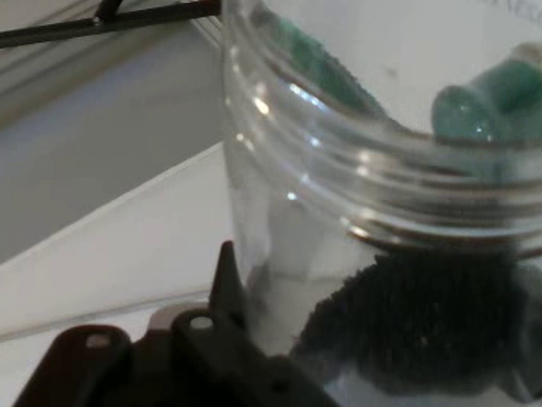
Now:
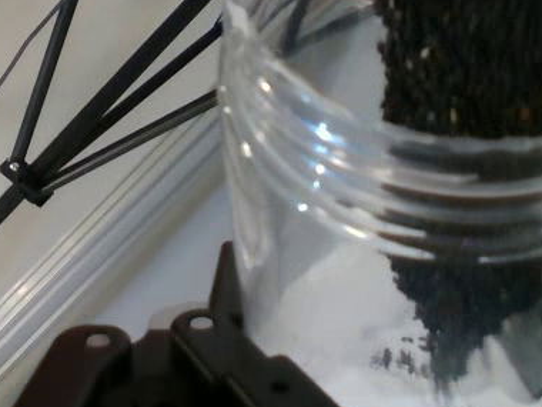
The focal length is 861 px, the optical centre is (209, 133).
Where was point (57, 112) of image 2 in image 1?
out of view
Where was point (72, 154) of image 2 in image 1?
out of view
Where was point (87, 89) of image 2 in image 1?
out of view
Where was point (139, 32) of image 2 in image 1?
out of view
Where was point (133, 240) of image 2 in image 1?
out of view
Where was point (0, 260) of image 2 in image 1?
out of view
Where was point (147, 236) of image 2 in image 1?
out of view
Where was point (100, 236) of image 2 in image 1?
out of view
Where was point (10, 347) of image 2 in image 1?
out of view
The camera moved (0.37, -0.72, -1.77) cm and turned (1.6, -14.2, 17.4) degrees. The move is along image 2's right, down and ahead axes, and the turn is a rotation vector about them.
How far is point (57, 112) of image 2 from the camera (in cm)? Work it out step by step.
Match in image 1: out of view, so can't triangulate
Estimated depth ~ 172.9 cm
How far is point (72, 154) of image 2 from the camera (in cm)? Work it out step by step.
Match in image 1: out of view, so can't triangulate
Estimated depth ~ 93.2 cm
